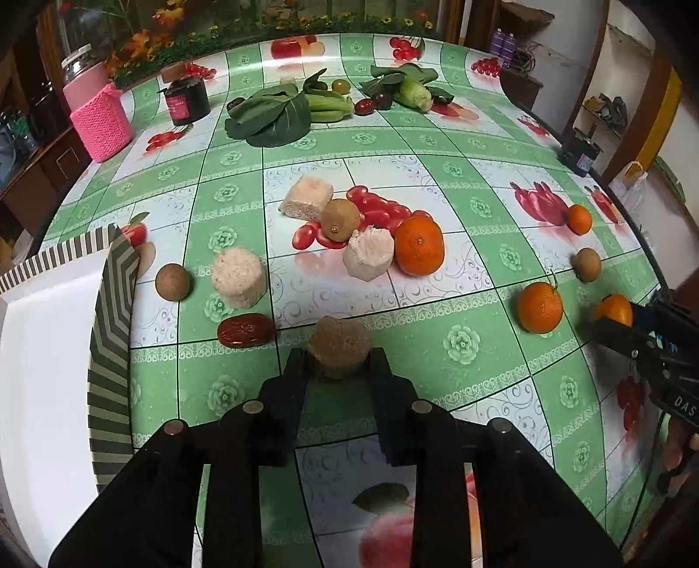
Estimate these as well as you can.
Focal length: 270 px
Could you tell me how far apart the spot at pixel column 180, row 205 and the spot at pixel column 313, row 237 really are?
A) 0.073 m B) 0.118 m
B)
Give the depth of the spot at pixel column 152, row 219 relative to the camera.
A) 0.276 m B) 0.177 m
B)
Q: distance between the spot at pixel column 219, row 167 and the spot at pixel column 152, row 219?
A) 0.009 m B) 0.019 m C) 0.074 m D) 0.037 m
C)
What is the depth value of the spot at pixel column 219, row 167?
A) 0.207 m B) 0.050 m C) 0.101 m
A)
